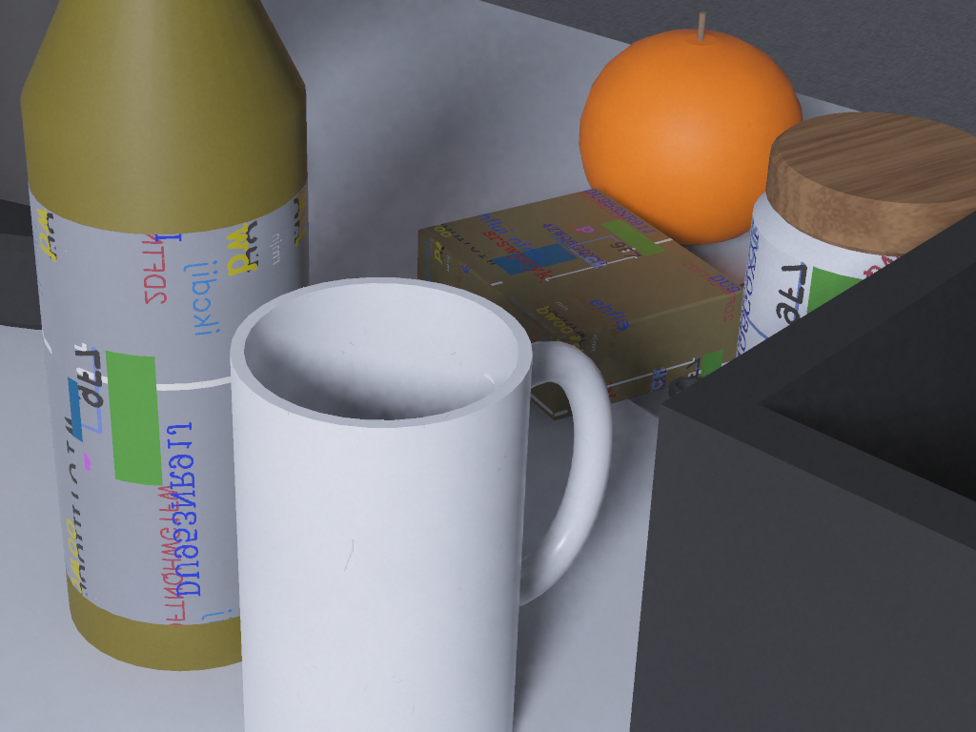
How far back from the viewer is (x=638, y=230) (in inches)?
25.67

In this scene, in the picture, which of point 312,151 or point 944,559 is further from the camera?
point 312,151

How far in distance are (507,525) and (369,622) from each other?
0.037m

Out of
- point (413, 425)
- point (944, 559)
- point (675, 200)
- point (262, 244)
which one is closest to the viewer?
point (944, 559)

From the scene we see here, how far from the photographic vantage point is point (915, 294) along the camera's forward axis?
16.66 inches

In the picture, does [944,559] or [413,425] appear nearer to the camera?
[944,559]

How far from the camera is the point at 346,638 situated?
1.372 ft

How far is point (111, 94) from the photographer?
415 mm

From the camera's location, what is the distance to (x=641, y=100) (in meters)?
0.668

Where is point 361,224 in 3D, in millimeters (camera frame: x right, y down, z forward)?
(-48, -53, 716)

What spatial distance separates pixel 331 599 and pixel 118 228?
9.6 cm

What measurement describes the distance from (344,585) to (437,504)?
0.093 ft

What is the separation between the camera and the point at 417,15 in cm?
91.3

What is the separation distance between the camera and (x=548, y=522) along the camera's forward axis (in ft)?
1.812

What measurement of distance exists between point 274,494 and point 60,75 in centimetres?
10.5

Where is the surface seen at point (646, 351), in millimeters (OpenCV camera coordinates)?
(51, -5, 606)

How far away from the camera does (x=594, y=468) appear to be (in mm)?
476
